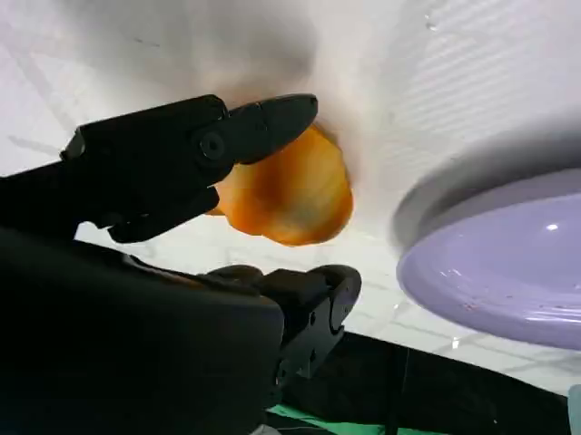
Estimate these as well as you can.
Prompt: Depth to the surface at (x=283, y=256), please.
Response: roughly 30.8 cm

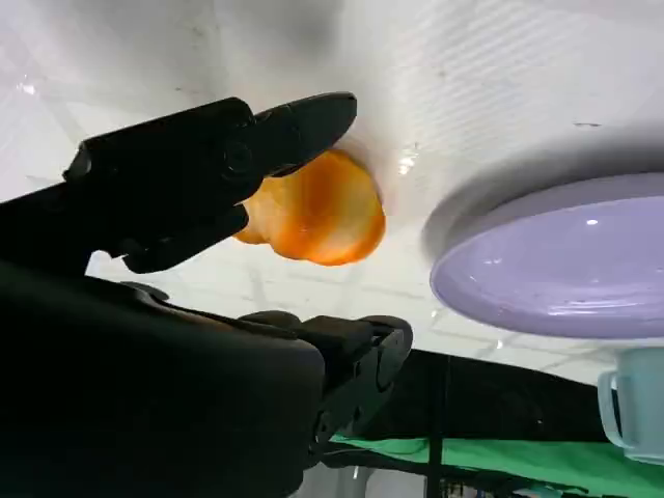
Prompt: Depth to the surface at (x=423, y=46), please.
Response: roughly 14.4 cm

